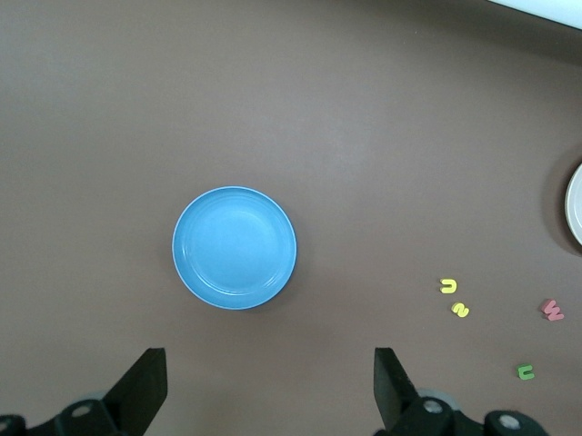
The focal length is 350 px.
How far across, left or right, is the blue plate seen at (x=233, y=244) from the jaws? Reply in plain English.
For the blue plate: 0.090m left.
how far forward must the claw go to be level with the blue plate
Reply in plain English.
Approximately 0.416m.
